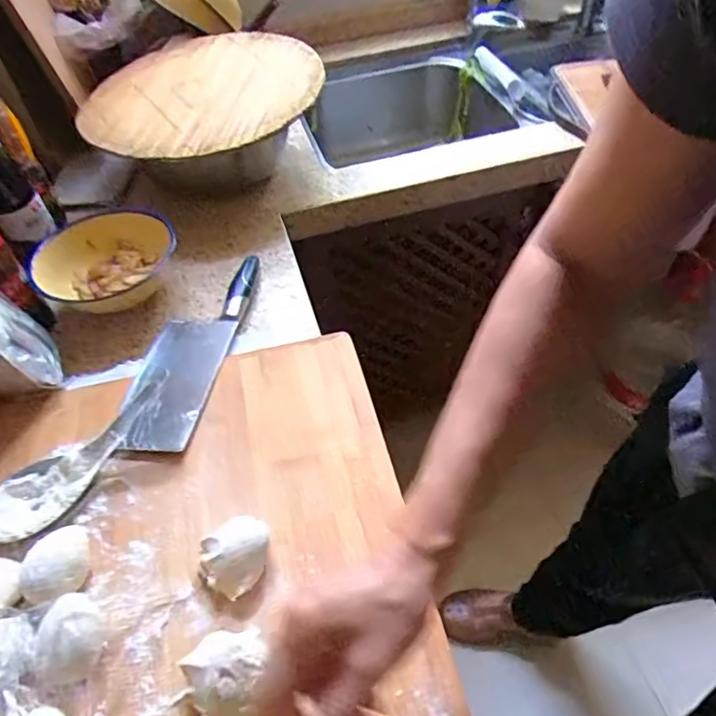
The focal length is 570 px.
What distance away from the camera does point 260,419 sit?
58.0cm

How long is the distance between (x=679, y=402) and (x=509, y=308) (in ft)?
0.56

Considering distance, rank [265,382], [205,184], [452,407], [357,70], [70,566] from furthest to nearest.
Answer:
[357,70], [205,184], [265,382], [70,566], [452,407]

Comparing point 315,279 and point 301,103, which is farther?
point 315,279

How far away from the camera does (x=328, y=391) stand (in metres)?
0.61

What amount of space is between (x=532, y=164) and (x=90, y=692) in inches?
34.12

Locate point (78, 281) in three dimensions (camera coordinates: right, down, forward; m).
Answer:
(-0.351, -0.096, 0.715)

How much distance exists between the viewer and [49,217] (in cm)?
74.3

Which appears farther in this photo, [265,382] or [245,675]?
[265,382]

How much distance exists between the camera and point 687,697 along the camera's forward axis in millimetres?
723

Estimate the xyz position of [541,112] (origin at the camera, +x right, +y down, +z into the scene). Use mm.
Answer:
(327, -438, 1010)

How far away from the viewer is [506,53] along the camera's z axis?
44.18 inches

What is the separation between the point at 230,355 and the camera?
2.098 feet

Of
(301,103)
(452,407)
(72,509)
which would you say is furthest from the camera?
(301,103)

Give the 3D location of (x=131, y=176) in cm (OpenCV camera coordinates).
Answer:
(-35.1, -28.2, 88.0)

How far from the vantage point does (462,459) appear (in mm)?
351

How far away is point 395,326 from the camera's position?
979 millimetres

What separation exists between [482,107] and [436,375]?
1.970 feet

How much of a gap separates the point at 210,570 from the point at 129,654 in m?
0.09

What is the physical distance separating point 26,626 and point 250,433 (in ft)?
0.78

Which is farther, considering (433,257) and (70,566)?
(433,257)

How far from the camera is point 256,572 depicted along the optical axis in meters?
0.46

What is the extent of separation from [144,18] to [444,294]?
664 mm
